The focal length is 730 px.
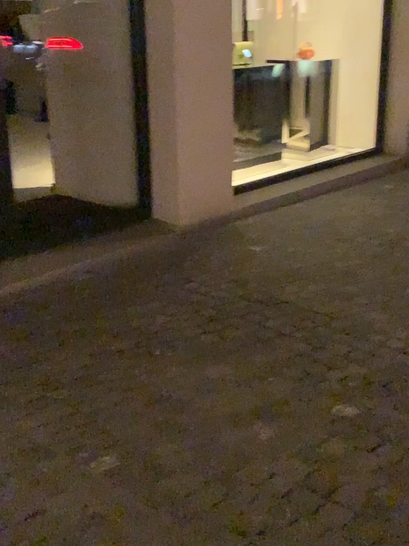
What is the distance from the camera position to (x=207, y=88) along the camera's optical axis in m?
4.65

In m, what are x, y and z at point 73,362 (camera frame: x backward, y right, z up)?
(-3.15, -0.55, -0.37)

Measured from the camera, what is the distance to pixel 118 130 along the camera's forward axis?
4.76 m

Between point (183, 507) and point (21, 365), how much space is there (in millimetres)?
1145

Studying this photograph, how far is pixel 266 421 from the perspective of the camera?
2718mm

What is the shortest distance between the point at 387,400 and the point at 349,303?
0.95 m

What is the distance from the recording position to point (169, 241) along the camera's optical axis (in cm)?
457

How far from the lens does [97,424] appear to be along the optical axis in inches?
106

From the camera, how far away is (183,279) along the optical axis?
13.2 ft

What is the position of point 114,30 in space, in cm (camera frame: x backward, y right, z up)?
(-450, -56, 151)

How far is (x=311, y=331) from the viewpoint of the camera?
3436 mm

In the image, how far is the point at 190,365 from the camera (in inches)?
123

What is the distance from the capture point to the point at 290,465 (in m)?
2.46

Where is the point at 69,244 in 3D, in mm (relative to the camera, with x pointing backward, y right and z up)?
(-4280, -779, 166)

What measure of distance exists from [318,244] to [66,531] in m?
2.79

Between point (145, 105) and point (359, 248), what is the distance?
162cm
